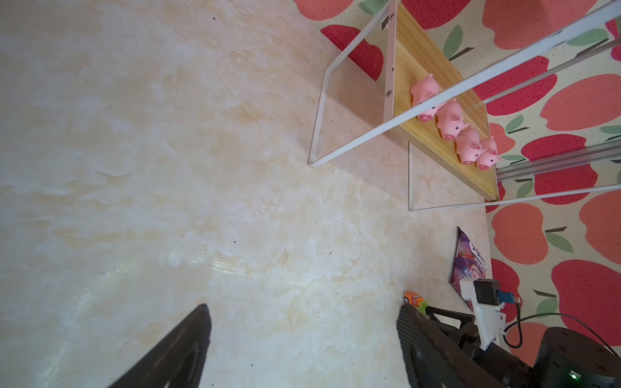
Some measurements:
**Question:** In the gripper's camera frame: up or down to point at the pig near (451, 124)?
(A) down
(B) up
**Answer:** B

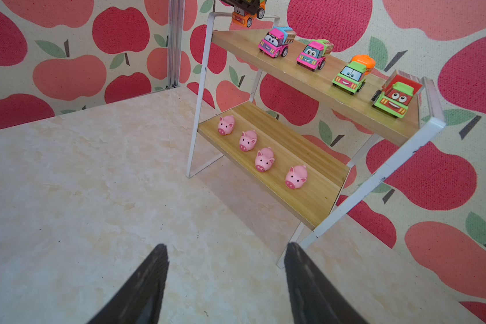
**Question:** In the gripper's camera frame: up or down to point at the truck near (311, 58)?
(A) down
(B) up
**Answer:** B

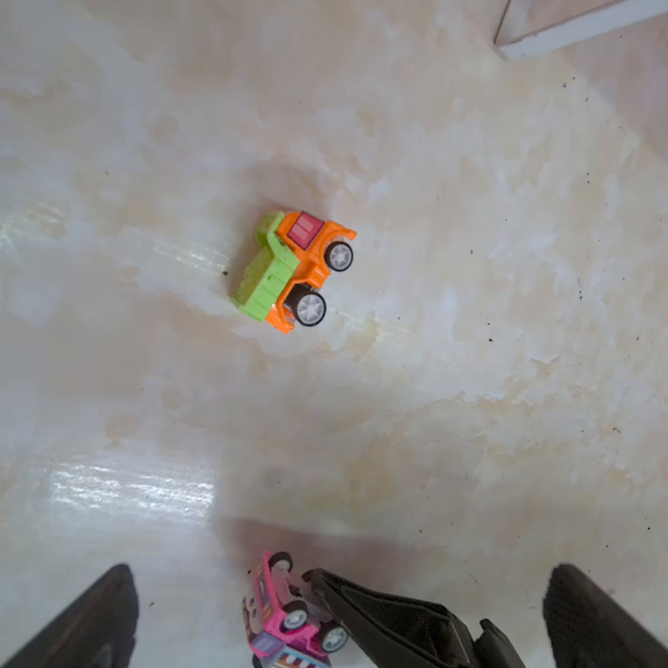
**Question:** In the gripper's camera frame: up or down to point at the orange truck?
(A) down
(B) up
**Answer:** B

